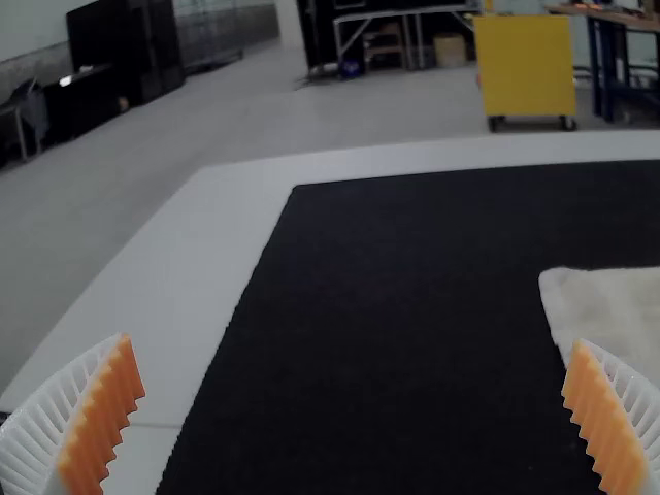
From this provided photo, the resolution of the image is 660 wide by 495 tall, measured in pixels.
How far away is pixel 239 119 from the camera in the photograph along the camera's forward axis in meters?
5.093

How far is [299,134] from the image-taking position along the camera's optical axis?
429.6 cm

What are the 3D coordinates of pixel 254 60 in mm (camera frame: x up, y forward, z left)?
(2986, 8048, 1536)

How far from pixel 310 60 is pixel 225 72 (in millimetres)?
1925

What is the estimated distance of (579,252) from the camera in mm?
580

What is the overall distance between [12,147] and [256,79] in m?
3.294

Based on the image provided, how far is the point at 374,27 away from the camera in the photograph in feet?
20.064

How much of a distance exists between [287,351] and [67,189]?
4.396 m

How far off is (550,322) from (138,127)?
19.692 ft

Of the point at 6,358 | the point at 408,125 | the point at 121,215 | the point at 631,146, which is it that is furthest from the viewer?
the point at 408,125

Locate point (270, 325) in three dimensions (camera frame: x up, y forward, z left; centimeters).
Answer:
(-6.4, 53.6, 8.1)

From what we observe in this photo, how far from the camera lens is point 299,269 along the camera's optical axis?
63.3 centimetres

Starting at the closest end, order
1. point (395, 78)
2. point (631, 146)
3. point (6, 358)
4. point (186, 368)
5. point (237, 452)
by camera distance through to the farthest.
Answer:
point (237, 452)
point (186, 368)
point (631, 146)
point (6, 358)
point (395, 78)

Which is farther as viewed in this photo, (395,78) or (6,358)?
(395,78)

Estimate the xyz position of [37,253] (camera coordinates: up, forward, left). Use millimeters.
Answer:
(28, 2955, 1934)

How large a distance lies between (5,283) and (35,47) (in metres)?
4.368

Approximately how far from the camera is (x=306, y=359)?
47.9cm

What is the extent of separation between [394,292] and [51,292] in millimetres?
2442

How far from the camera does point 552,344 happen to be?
44.5 cm

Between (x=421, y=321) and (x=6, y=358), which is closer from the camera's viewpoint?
(x=421, y=321)

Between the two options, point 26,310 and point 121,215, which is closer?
point 26,310

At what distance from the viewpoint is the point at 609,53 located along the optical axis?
3675 millimetres

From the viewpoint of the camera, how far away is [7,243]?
10.542ft
